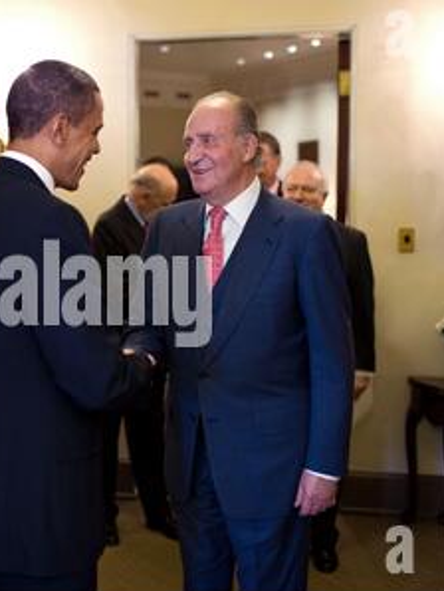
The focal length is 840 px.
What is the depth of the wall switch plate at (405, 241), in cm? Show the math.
Opposite edges: (406, 226), (406, 254)
Actual size ≈ 12.7 cm
Size in the image = 254 - 226 = 28 px
Distance = focal length * actual size / size in the image = 840 * 12.7 / 28 = 381.0 cm
